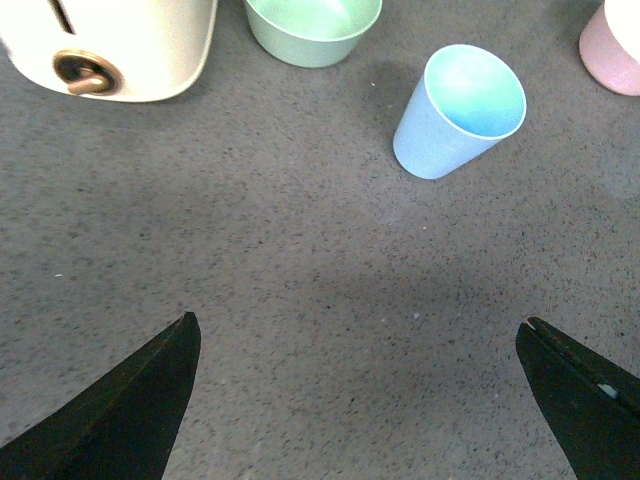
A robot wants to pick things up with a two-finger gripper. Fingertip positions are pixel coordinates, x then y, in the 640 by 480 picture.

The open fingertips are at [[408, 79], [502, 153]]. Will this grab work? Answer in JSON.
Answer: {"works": true}

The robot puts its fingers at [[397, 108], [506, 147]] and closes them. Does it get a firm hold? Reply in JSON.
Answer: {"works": true}

